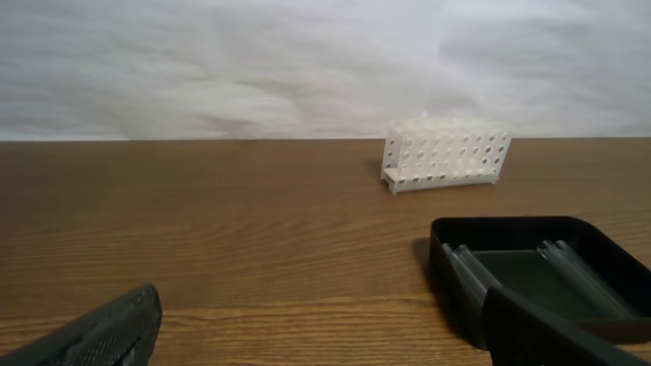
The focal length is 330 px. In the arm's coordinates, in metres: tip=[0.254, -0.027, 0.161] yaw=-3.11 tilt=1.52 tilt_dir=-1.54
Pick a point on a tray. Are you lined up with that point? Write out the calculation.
Tray: pixel (453, 266)
Where the gripper would land if it went straight down: below the picture
Gap right in the picture ≈ 0.122 m
Gap up in the picture ≈ 0.158 m
Picture right, in the arm's axes = (cos(yaw), sin(yaw)) = (cos(-3.11), sin(-3.11)) = (-1.000, -0.032)
Picture up, in the arm's axes = (-sin(yaw), cos(yaw)) = (0.032, -1.000)
Move = gap right × picture right + gap up × picture up = 0.122 × (-1.000, -0.032) + 0.158 × (0.032, -1.000) = (-0.117, -0.162) m
Goal = tip + move = (0.254, -0.027) + (-0.117, -0.162) = (0.137, -0.189) m
Length of the move = √((-0.117)² + (-0.162)²) = 0.200 m
Lined up (within 0.02 m)? 0.200 ≥ 0.02, so no
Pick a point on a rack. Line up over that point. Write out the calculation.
Rack: pixel (445, 156)
Where the gripper would land if it went straight down: below the picture
Gap right in the picture ≈ 0.170 m
Gap up in the picture ≈ 0.358 m
Picture right, in the arm's axes = (cos(yaw), sin(yaw)) = (cos(-3.11), sin(-3.11)) = (-1.000, -0.032)
Picture up, in the arm's axes = (-sin(yaw), cos(yaw)) = (0.032, -1.000)
Move = gap right × picture right + gap up × picture up = 0.170 × (-1.000, -0.032) + 0.358 × (0.032, -1.000) = (-0.159, -0.363) m
Goal = tip + move = (0.254, -0.027) + (-0.159, -0.363) = (0.095, -0.390) m
Length of the move = √((-0.159)² + (-0.363)²) = 0.396 m
Lined up before moving (within 0.02 m)? 0.396 ≥ 0.02, so no
